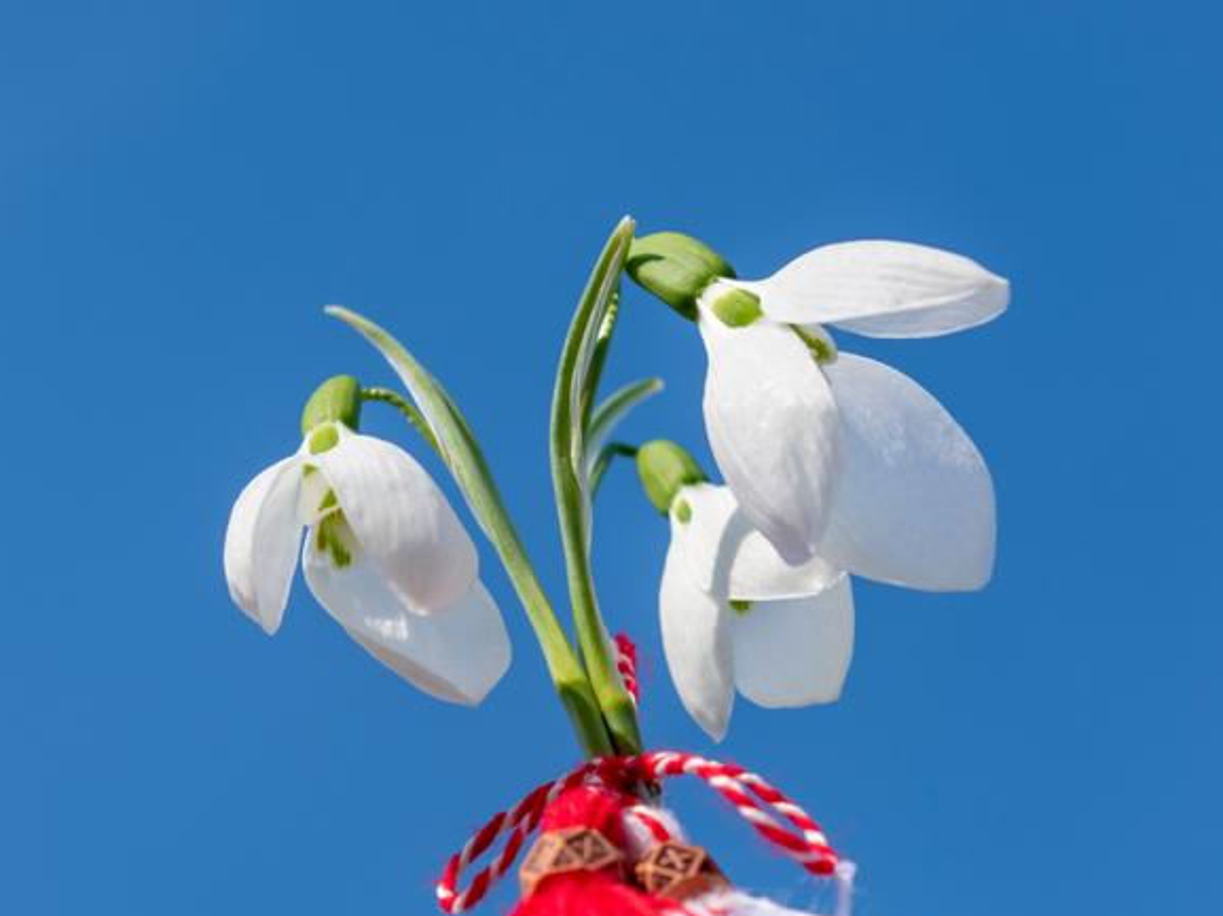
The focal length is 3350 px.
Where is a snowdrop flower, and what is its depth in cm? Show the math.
Pixel: (847, 411)
Endpoints: (788, 267), (927, 589)
Size in pixels = √((927 - 788)² + (589 - 267)²) = 351 px
Actual size ≈ 2.9 cm
Distance = focal length × actual size / size in pixels = 3350 × 2.9 / 351 = 27.7 cm
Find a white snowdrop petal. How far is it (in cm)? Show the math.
Pixel: (883, 290)
Endpoints: (743, 286), (1010, 292)
Size in pixels = √((1010 - 743)² + (292 - 286)²) = 267 px
Actual size ≈ 2.2 cm
Distance = focal length × actual size / size in pixels = 3350 × 2.2 / 267 = 27.6 cm
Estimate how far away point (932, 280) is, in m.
0.279
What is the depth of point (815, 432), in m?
0.267
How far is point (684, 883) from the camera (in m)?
0.268
